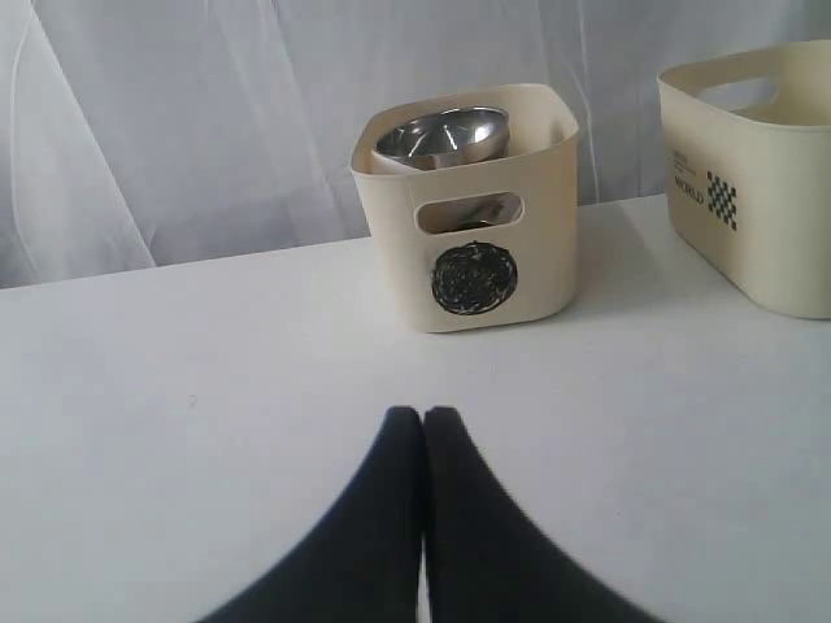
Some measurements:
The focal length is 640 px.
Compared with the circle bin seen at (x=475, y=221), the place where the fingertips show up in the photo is lower.
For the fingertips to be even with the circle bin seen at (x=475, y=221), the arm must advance 382 millimetres.
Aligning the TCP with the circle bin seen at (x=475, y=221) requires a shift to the right.
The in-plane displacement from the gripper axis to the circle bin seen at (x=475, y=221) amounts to 47 millimetres right and 58 millimetres down.
